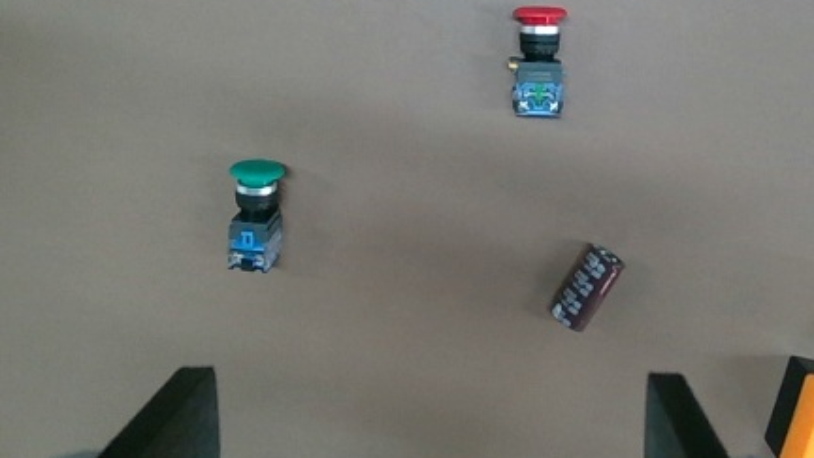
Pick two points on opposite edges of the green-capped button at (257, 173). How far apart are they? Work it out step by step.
True size ≈ 3.8 cm
Edges: (230, 173), (285, 173)
Apparent size = 285 − 230 = 55 px
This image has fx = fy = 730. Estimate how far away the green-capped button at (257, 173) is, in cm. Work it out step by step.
Distance = focal length × true size / apparent size = 730 × 3.8 / 55 = 50.4 cm
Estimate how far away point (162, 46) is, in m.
0.549
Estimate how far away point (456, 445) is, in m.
0.593
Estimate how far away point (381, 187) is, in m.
0.563
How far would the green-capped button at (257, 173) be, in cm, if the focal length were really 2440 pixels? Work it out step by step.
Distance = focal length × true size / apparent size = 2440 × 3.8 / 55 = 168.6 cm
